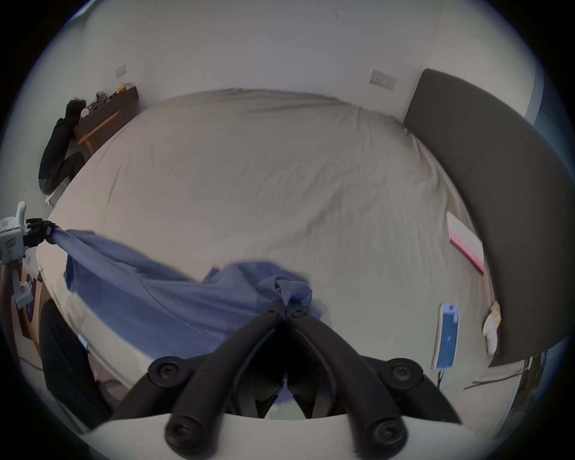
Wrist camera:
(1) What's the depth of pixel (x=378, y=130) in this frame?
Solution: 685 mm, roughly.
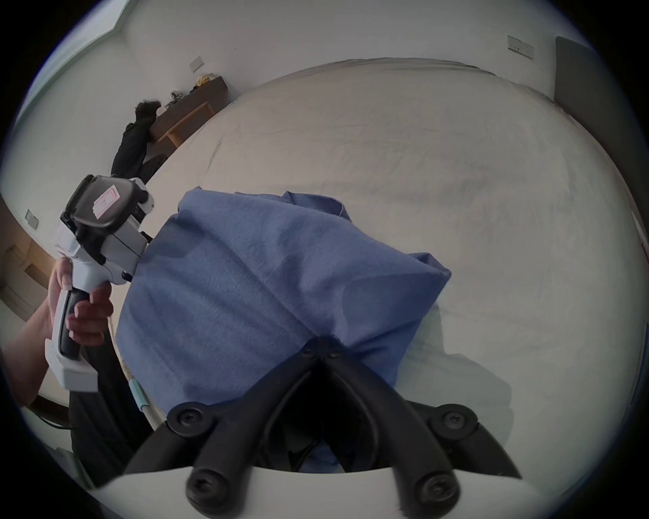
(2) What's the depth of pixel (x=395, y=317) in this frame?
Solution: 101 mm, roughly.
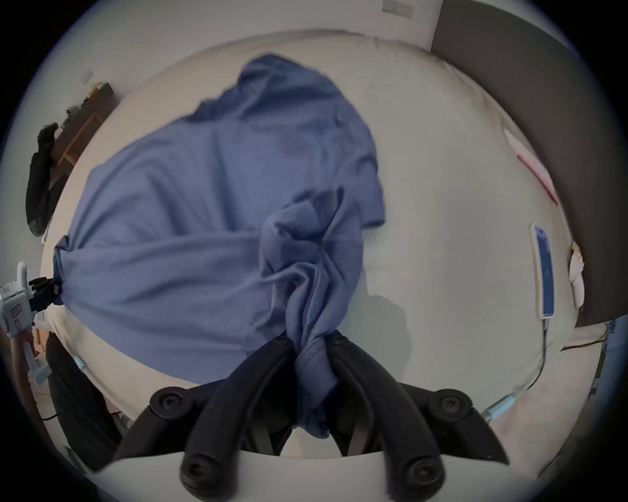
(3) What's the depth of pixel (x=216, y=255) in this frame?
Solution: 162 mm, roughly.
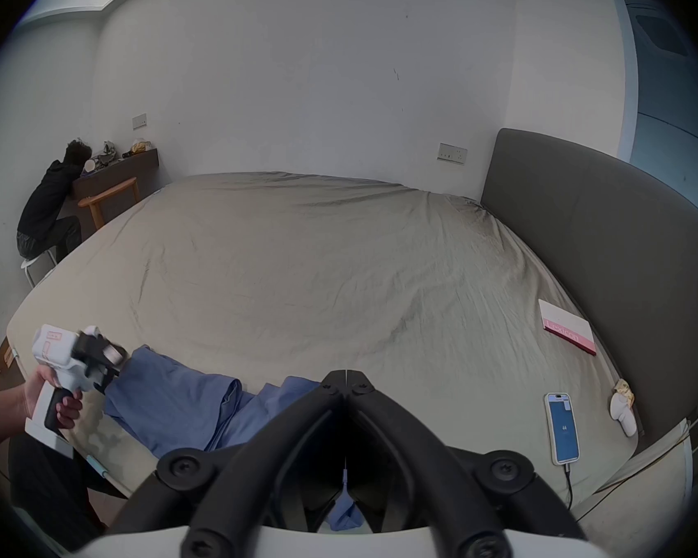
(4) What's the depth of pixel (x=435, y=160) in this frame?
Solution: 1196 mm, roughly.
